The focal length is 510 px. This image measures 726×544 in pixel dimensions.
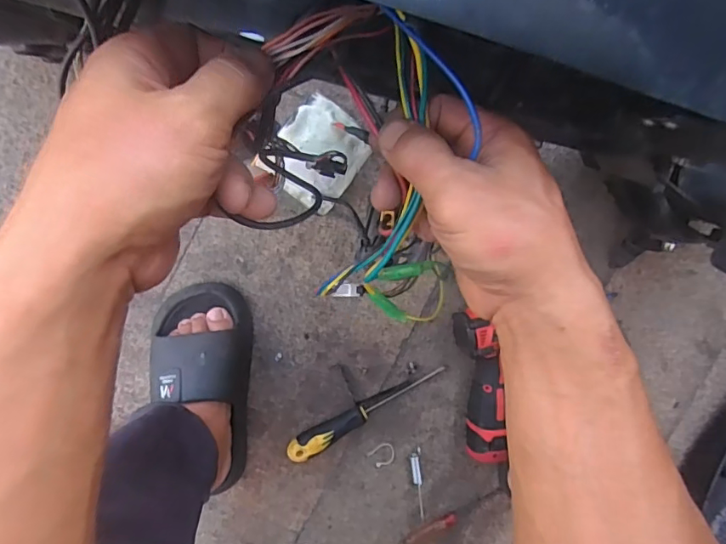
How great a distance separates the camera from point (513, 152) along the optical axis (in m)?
0.23

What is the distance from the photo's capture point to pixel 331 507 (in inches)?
26.86

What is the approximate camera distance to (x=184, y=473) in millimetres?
465

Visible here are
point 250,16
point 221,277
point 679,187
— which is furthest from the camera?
point 221,277

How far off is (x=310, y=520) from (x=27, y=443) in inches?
23.09

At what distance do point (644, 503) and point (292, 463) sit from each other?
526mm

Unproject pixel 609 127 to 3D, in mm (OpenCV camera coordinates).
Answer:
(145, -85, 302)

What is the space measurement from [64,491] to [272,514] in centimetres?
56.5

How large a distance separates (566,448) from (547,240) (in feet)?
0.29

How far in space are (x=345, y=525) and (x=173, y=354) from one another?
1.075ft

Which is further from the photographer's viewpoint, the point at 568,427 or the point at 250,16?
the point at 250,16

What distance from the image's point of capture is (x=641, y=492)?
0.673ft

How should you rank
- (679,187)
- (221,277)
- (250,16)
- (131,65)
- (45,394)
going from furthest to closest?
(221,277)
(679,187)
(250,16)
(131,65)
(45,394)

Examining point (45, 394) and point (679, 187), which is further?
point (679, 187)

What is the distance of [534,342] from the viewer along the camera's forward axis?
0.23 metres

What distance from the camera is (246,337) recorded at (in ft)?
2.07

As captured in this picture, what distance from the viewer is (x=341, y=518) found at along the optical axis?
685mm

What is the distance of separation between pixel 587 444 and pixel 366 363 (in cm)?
45.9

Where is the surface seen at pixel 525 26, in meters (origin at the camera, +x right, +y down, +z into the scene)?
(0.055, -0.084, 0.175)

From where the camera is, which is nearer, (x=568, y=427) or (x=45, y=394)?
(x=45, y=394)

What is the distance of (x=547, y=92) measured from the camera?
0.951ft

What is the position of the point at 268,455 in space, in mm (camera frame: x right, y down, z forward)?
(-122, 236, 662)

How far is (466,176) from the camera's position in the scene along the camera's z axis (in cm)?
21.4
